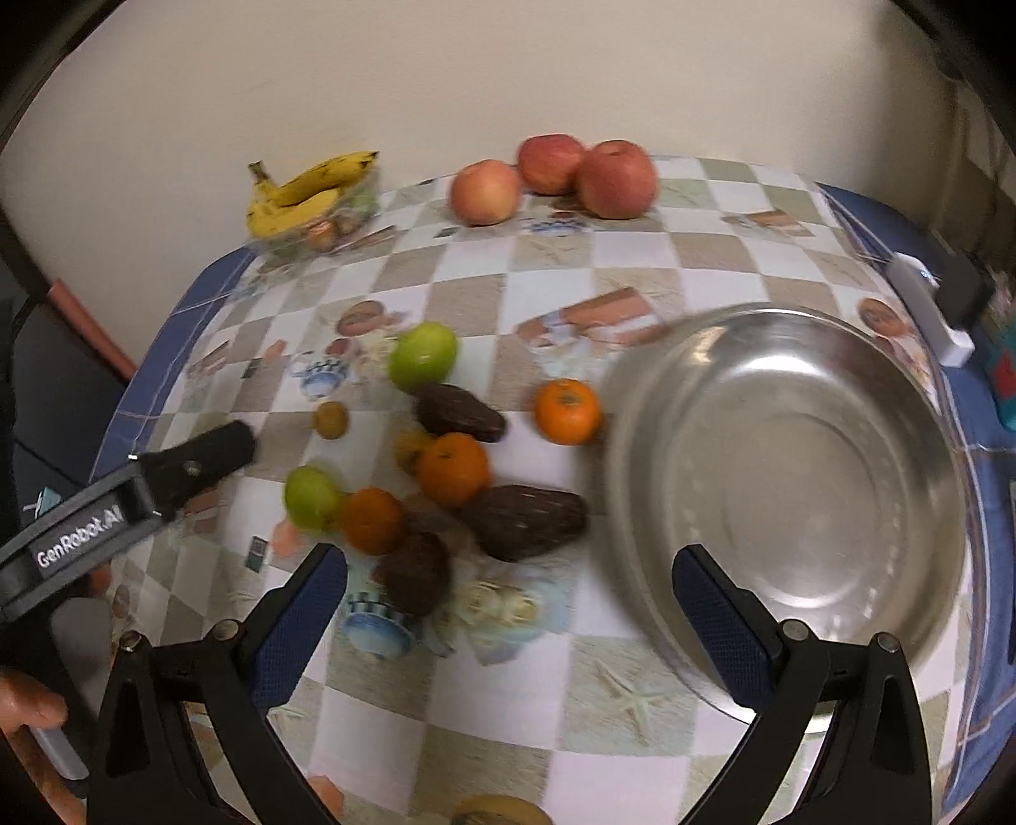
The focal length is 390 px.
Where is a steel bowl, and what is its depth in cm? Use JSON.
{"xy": [794, 495], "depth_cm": 16.9}
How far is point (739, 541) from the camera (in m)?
0.167
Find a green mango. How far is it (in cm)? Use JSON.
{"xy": [312, 499], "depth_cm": 20.2}
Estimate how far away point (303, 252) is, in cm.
42.9
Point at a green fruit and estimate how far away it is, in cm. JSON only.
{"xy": [423, 357], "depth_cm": 23.2}
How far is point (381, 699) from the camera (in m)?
0.167
